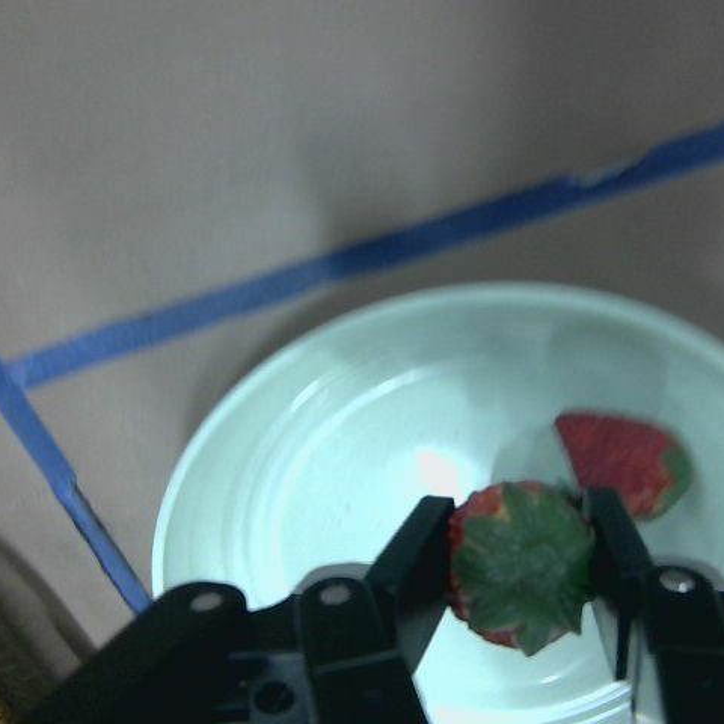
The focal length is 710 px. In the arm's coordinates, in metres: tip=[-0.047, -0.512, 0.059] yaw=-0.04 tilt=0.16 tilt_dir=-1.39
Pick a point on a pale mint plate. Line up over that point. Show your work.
Pale mint plate: at (433, 391)
Going straight down, the gripper lands at: (515, 530)
Offset right in the image ≈ -0.019 m
Offset up in the image ≈ 0.011 m
Image right, in the arm's axes = (cos(yaw), sin(yaw)) = (cos(-0.04), sin(-0.04)) = (0.999, -0.040)
Image up, in the arm's axes = (-sin(yaw), cos(yaw)) = (0.040, 0.999)
Move = offset right · image right + offset up · image up = -0.019 · (0.999, -0.040) + 0.011 · (0.040, 0.999) = (-0.019, 0.012) m
Goal = tip + move = (-0.047, -0.512) + (-0.019, 0.012) = (-0.066, -0.500) m
Distance to move = √((-0.019)² + 0.012²) = 0.022 m
Lined up before moving (within 0.02 m)? 0.022 ≥ 0.02, so no
